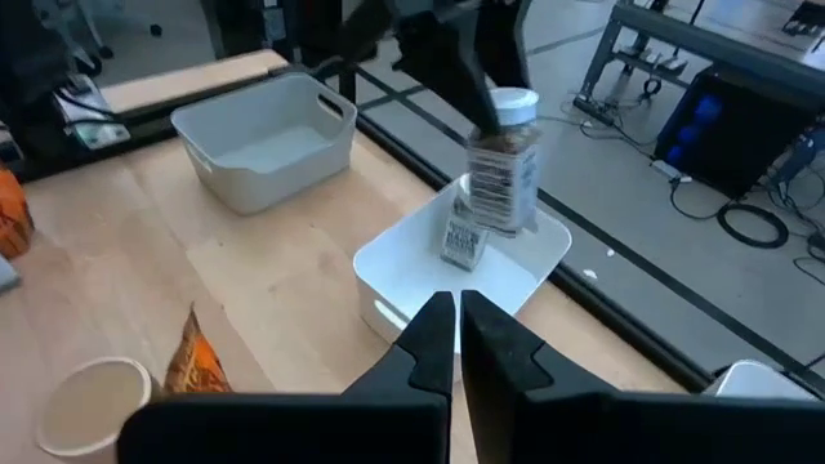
Tell me the width of the white cap at [513, 101] in the real world. A rough figure will do. Say it as you would aloud. Answer: twenty-nine millimetres
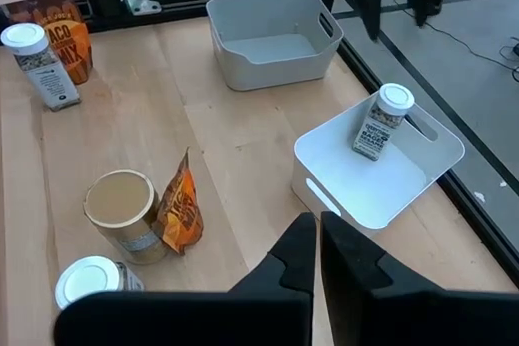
Tell me the width of the white-capped jar at [393, 104] in the real world. A rough figure will do. Say it as you would aloud. Answer: forty millimetres
